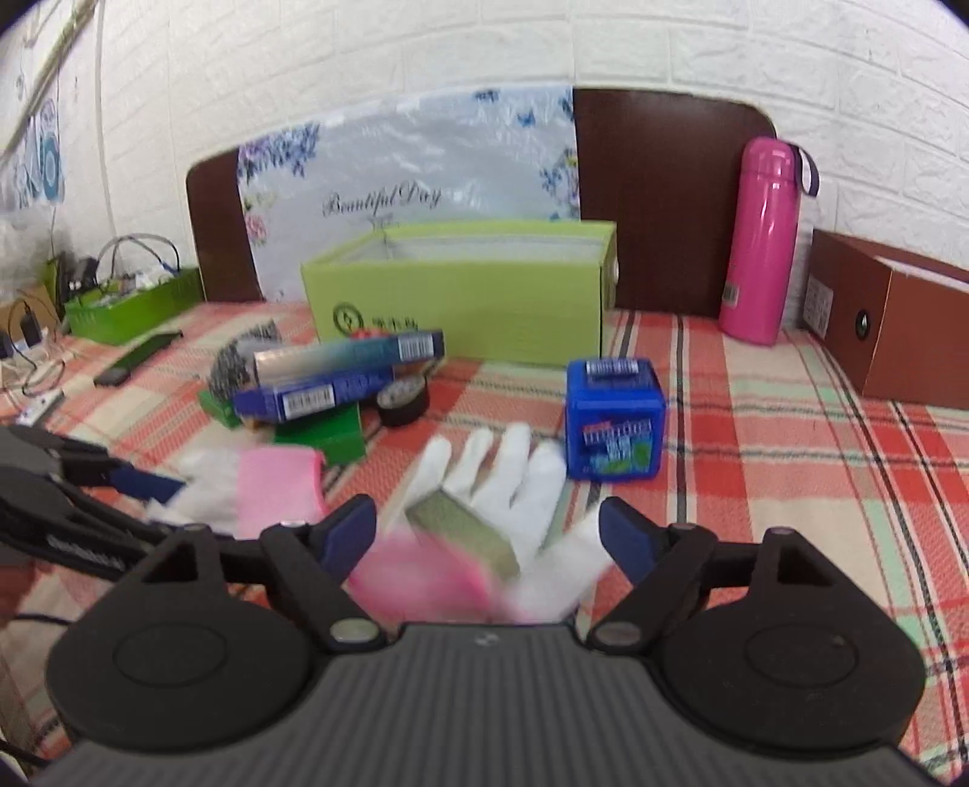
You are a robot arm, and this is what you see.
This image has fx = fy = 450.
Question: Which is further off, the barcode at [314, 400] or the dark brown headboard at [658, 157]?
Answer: The dark brown headboard is the more distant one.

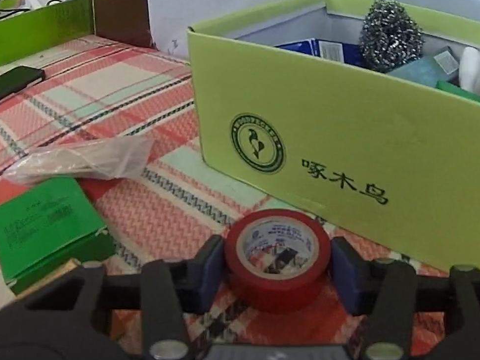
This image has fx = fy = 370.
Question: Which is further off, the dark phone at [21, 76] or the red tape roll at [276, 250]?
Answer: The dark phone is the more distant one.

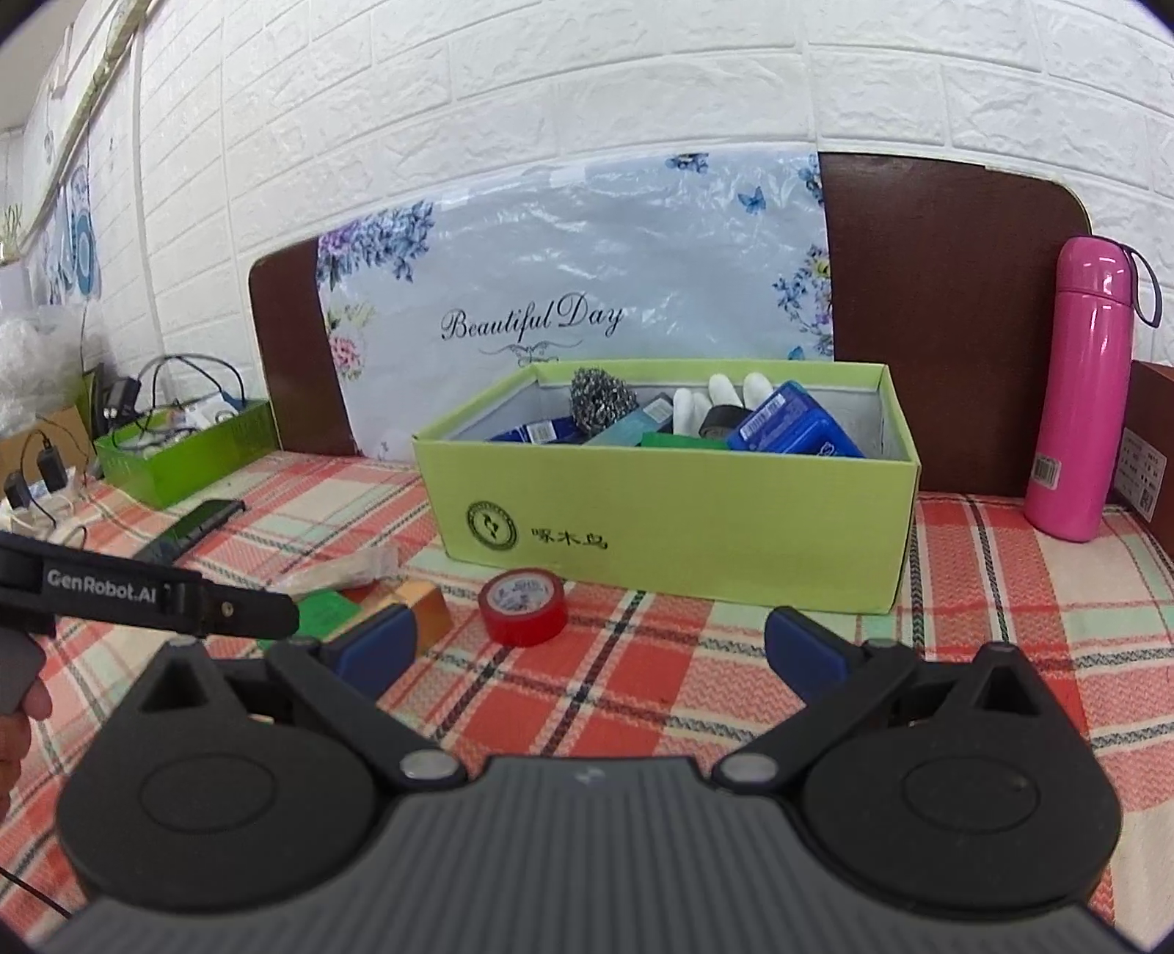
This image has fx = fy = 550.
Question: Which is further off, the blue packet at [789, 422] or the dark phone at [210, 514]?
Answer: The dark phone is the more distant one.

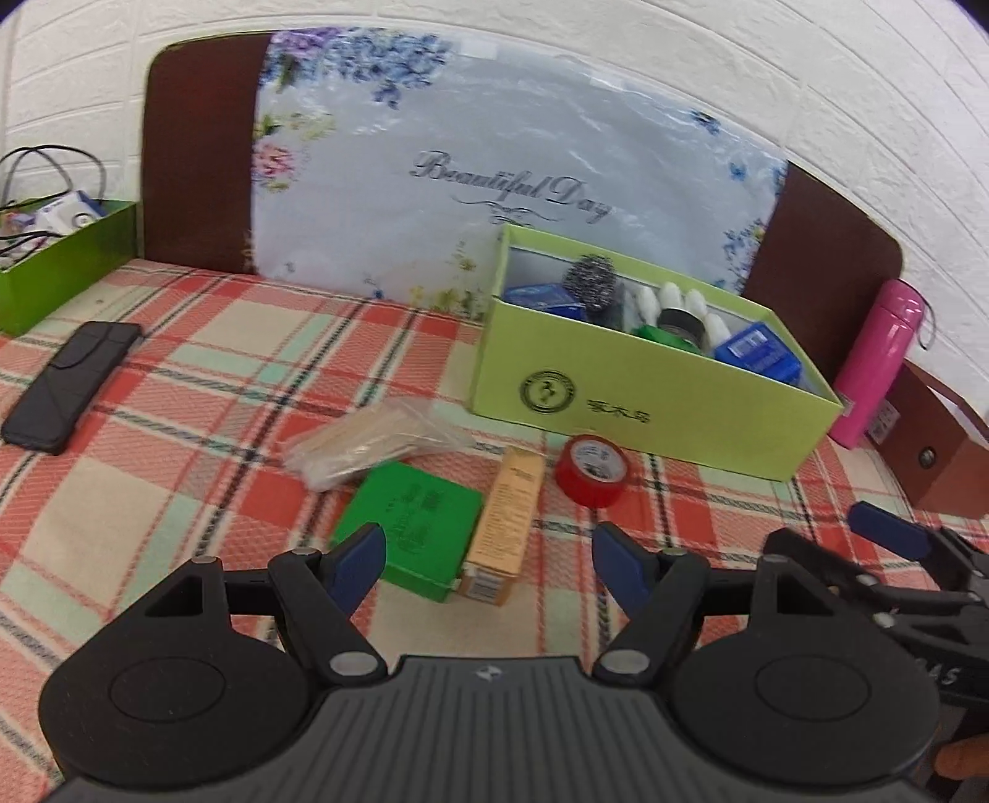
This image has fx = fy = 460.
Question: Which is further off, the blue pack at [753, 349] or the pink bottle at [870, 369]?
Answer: The pink bottle is the more distant one.

